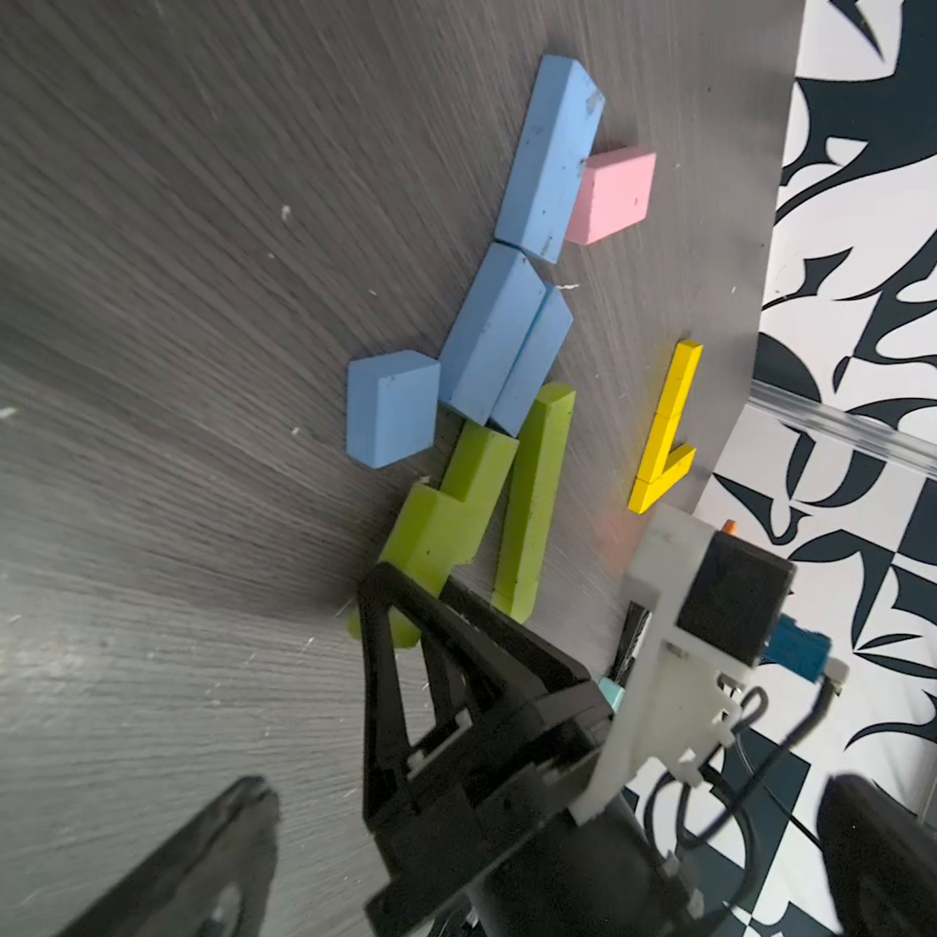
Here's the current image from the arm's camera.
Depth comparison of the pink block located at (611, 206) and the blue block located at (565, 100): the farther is the pink block.
